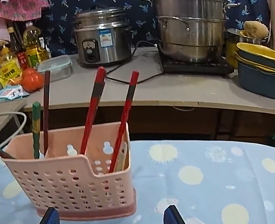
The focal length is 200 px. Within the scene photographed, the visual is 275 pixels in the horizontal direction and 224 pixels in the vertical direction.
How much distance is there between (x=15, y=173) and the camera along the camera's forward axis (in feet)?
0.840

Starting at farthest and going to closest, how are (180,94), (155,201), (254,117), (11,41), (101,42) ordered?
1. (11,41)
2. (101,42)
3. (254,117)
4. (180,94)
5. (155,201)

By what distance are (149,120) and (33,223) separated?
0.531m

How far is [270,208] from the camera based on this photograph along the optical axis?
289mm

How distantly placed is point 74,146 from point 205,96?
442 mm

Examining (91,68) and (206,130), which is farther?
(91,68)

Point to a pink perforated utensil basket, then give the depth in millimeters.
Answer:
(74,182), 257 millimeters

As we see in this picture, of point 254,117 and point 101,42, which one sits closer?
point 254,117

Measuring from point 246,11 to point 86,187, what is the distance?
105.6 centimetres

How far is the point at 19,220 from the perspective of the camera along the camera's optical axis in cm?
29.9

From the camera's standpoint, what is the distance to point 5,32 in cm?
91.7

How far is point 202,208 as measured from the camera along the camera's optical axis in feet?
1.014

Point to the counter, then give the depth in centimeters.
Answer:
(176, 92), 63.3 centimeters

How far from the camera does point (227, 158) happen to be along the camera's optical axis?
0.410 m

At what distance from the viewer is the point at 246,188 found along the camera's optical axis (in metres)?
0.336

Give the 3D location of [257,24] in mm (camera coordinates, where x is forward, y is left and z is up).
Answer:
(716, -512, 402)

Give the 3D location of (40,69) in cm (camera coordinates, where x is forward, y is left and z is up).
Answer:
(79.0, 39.6, 19.5)

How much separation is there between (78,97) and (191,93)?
35.5 centimetres

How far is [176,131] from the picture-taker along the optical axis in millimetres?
766
